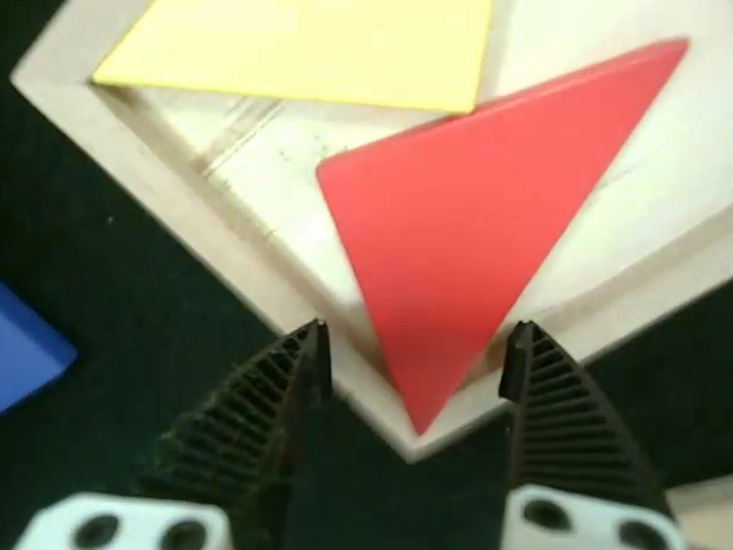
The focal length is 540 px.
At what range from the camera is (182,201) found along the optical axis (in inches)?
4.42

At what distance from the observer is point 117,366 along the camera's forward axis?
13.7 centimetres

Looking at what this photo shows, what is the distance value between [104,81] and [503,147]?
0.255 ft

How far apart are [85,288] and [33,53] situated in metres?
0.05

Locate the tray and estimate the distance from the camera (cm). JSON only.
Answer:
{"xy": [170, 146], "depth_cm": 11.1}

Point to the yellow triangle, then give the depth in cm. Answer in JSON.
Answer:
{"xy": [311, 46], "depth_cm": 9.8}

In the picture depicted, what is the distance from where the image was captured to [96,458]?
152 millimetres

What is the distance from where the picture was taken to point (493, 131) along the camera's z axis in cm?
10.4

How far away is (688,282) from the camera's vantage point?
12.1 cm

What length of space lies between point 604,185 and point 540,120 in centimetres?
2.2

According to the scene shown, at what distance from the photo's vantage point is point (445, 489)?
15.4 cm

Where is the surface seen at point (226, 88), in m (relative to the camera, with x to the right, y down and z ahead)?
(-0.027, -0.035, 0.102)

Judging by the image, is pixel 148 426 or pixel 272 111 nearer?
pixel 272 111

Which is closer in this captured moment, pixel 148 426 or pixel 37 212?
pixel 37 212

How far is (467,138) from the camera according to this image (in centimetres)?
10.4

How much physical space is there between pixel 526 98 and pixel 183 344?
0.10 m

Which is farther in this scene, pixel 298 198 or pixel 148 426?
pixel 148 426

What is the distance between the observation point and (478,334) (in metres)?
0.13

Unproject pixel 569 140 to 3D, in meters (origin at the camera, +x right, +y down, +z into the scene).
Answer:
(0.039, -0.026, 0.104)
